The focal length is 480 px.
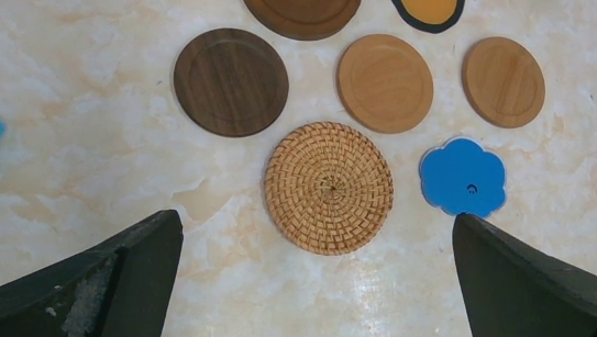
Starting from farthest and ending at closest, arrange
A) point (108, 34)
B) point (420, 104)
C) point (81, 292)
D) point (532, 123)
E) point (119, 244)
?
1. point (532, 123)
2. point (420, 104)
3. point (108, 34)
4. point (119, 244)
5. point (81, 292)

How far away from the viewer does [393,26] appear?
16.90 inches

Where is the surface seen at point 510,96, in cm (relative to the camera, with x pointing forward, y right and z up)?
(44.2, 20.1, 6.9)

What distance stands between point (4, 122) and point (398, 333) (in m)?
0.333

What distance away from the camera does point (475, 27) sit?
0.453 m

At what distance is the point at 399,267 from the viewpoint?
15.37 inches

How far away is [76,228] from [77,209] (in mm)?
14

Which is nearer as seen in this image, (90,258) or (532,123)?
(90,258)

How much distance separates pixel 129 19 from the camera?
0.370 m

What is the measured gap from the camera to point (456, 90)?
0.435 m

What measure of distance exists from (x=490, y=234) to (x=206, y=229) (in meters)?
0.266

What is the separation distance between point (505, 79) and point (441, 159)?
108 mm

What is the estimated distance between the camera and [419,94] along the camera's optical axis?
0.417m

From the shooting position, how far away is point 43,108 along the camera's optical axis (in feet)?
1.127

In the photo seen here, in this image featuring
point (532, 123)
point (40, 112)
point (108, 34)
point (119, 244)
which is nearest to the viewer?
point (119, 244)

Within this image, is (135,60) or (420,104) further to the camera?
(420,104)

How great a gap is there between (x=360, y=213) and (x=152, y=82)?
19.2 cm

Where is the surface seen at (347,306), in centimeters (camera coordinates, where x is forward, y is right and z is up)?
(37.4, 3.9, -10.9)

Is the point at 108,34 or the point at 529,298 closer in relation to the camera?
the point at 529,298

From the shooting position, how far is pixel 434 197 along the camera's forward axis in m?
0.407

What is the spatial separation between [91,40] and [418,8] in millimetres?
284

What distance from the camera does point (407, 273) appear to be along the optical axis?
15.40 inches

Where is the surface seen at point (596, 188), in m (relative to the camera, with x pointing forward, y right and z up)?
(0.456, 0.294, -0.020)
